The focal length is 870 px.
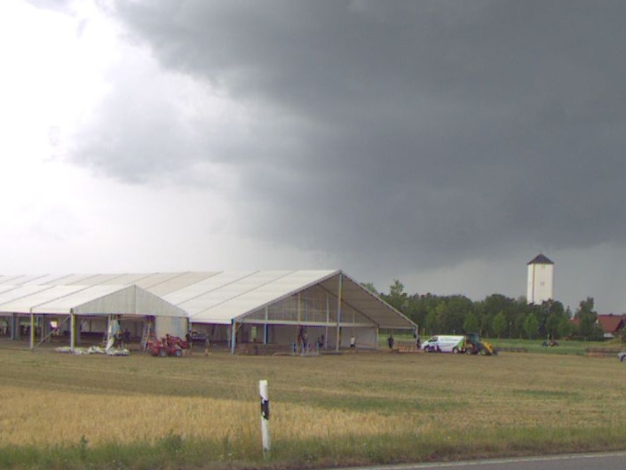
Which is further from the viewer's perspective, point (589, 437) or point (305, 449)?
point (589, 437)

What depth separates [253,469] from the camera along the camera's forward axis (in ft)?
31.9

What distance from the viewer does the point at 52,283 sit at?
7259 centimetres

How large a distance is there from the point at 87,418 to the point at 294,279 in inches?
2537

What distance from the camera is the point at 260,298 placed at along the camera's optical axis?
74.9m

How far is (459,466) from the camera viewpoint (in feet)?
33.9

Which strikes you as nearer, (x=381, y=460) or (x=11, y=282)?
(x=381, y=460)

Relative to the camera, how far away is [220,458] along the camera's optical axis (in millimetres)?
10116

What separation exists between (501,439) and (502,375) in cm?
3561

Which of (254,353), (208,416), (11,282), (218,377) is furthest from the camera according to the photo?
(11,282)

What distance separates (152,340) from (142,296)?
24.9 feet

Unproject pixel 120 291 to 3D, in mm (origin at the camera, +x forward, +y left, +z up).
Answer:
(68423, 15291, -4301)

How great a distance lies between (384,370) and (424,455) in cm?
3681

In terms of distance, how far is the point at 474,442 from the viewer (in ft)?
40.9

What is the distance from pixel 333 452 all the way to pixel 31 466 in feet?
12.5

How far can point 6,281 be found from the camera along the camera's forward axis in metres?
77.2

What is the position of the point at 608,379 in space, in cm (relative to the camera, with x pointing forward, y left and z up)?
(4623, -1551, -734)

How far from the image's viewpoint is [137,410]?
17.0 metres

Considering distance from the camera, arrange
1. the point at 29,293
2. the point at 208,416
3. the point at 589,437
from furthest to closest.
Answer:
1. the point at 29,293
2. the point at 208,416
3. the point at 589,437

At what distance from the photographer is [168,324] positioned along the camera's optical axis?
239ft

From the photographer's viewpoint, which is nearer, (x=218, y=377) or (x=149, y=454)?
(x=149, y=454)

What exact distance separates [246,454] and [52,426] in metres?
5.37

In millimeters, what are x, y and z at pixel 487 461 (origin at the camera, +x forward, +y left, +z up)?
(10994, -2211, -2759)
